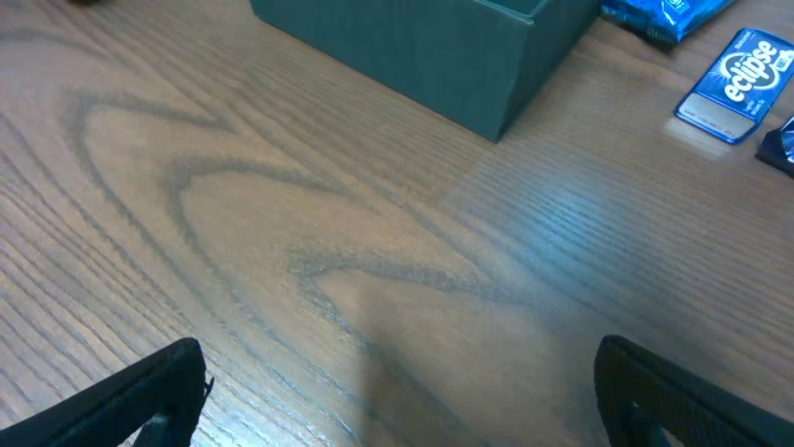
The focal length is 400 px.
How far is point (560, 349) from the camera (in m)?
0.18
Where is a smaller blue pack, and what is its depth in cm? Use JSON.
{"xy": [728, 101], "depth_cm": 22.3}
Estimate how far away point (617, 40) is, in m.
0.28
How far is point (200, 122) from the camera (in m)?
0.24
